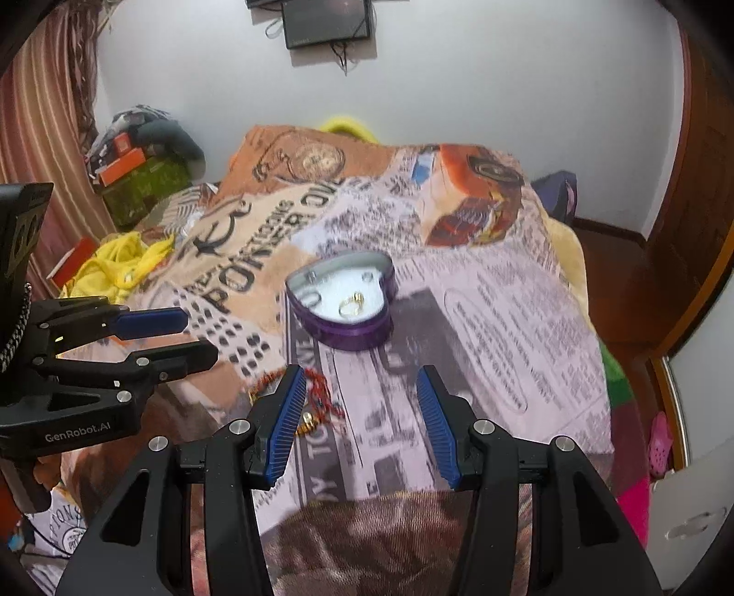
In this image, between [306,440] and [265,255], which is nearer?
[306,440]

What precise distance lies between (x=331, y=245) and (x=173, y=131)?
1.592 metres

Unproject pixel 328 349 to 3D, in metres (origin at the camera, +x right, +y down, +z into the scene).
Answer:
(-0.024, 0.038, 0.230)

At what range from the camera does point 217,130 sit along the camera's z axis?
127.2 centimetres

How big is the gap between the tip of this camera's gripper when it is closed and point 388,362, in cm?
8.5

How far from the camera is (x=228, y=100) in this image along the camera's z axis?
1132 mm

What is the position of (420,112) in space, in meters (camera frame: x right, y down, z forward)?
(0.300, -0.912, 1.108)

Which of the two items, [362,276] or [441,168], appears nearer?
[362,276]

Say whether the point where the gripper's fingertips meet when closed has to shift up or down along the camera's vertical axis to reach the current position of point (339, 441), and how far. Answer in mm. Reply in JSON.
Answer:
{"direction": "down", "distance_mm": 54}

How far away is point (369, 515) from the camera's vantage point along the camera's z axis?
12.9 centimetres

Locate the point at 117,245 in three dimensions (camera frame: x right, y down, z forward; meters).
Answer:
(-0.596, -0.143, 0.504)

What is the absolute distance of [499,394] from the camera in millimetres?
178

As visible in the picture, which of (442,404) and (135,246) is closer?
(442,404)

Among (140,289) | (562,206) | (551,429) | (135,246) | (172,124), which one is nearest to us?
(551,429)

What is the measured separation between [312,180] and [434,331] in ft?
1.539

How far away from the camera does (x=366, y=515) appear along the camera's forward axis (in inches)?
5.08

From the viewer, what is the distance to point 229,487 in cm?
5.1

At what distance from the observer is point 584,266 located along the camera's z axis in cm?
37.6

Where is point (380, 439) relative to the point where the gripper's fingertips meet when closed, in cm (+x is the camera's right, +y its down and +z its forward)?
(1.4, 5.1, 3.8)

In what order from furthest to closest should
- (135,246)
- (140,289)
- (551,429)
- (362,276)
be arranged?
(135,246) > (140,289) > (362,276) > (551,429)

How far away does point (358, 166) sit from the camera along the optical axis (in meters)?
0.570

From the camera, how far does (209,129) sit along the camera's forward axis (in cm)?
125.9

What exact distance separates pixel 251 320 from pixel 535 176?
1577mm

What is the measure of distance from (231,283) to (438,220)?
27.0cm

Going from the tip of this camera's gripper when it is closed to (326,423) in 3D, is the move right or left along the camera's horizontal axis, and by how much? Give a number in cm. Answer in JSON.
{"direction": "left", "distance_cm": 2.3}

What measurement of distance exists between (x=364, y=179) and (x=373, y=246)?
0.188 metres

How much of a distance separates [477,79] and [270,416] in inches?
58.13
